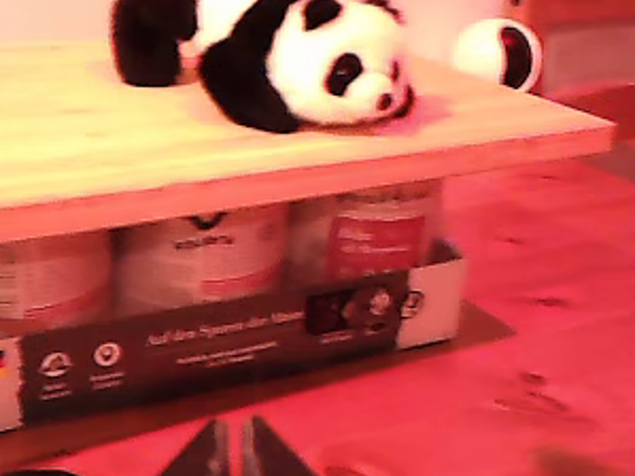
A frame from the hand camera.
Camera-to-point at (x=538, y=7) range in mm?
1046
distance from camera to the point at (x=474, y=443) in mm?
506
What's the distance to the point at (x=379, y=413) from the camera position in mm?
520
how far past the point at (x=45, y=194) is the point at (x=119, y=283), depth-wise
Report lengths in mm.
114
what is distance of the point at (x=132, y=381) to the camera
Report lengths in mm.
494
